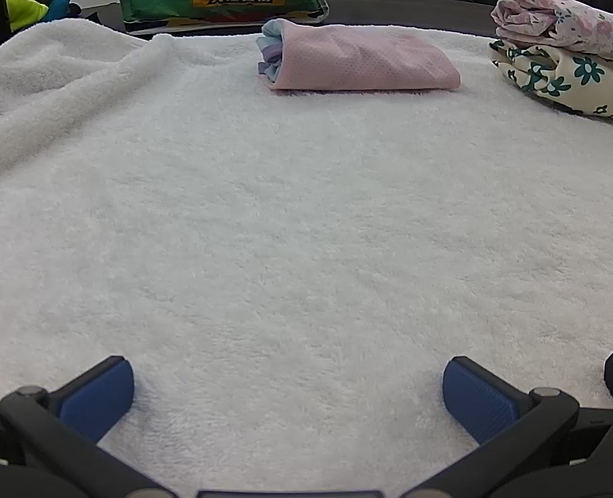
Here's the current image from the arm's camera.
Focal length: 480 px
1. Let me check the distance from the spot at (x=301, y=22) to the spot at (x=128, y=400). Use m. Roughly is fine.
Straight line: 0.57 metres.
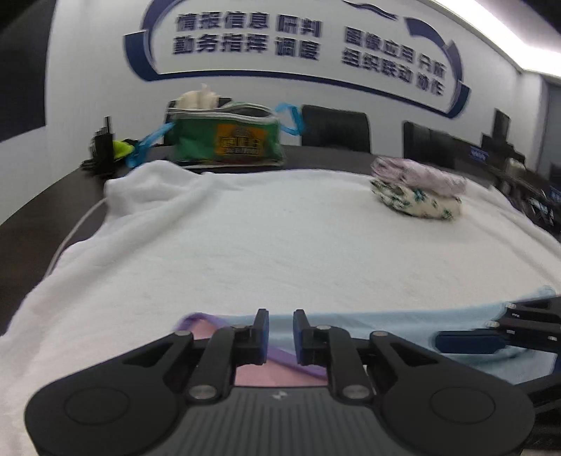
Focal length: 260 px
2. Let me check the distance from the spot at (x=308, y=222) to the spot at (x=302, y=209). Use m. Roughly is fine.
Straight line: 0.04 metres.
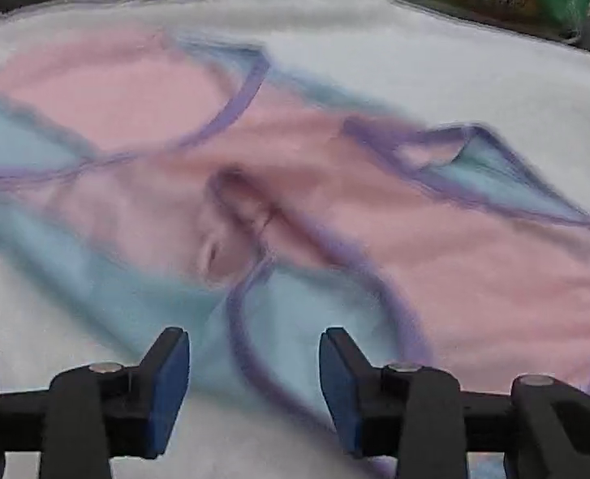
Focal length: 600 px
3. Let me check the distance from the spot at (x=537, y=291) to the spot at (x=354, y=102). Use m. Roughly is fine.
Straight line: 0.21 metres.
